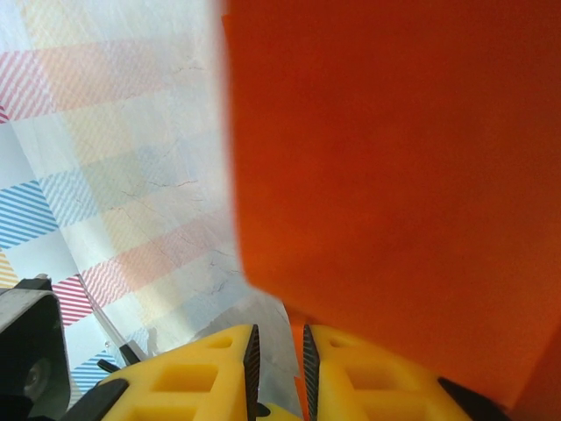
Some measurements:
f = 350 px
Depth of the spot at 144,35 from the viewer? Answer in a sentence.
The camera's distance to the spot at 144,35 comes out to 4.0 in.
What distance is there between the spot at 503,316 and the spot at 164,58? Answer in a sentence.
The segment joining the spot at 503,316 and the spot at 164,58 has a length of 4.0 in.
Estimate the distance from the camera to the spot at 337,88. Answer in a sentence.
The range from the camera to the spot at 337,88 is 2.4 in.
